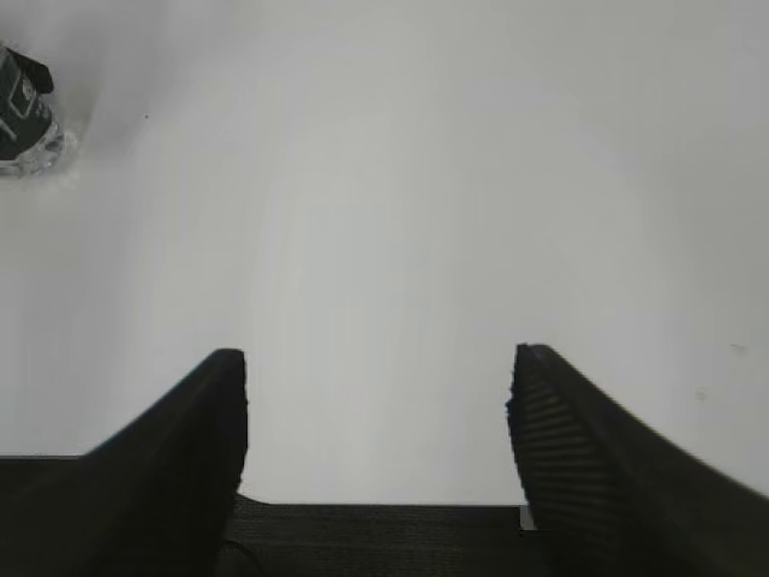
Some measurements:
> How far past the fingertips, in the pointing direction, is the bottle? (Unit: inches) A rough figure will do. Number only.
12
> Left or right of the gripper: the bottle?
left
